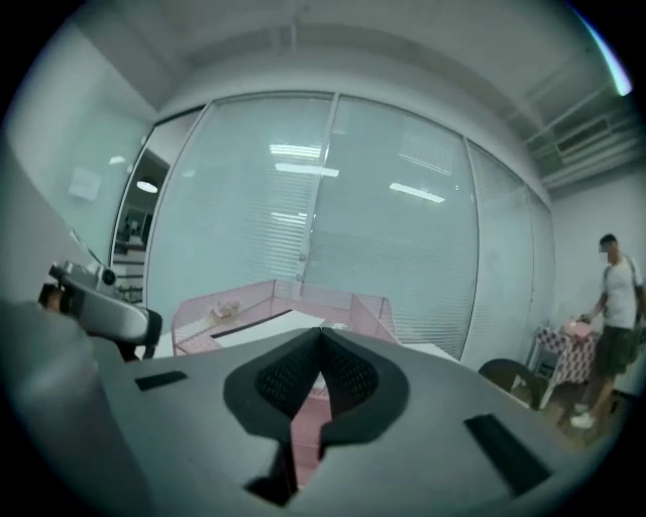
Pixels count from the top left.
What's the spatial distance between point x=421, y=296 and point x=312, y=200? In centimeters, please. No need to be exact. 78 centimeters.
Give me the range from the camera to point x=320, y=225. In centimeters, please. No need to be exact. 76 centimeters.
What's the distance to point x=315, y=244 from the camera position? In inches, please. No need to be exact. 30 inches.
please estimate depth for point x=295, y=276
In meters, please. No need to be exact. 0.73 meters.
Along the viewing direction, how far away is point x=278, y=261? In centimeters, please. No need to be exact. 74 centimeters.
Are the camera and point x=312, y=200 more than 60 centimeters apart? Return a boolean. True
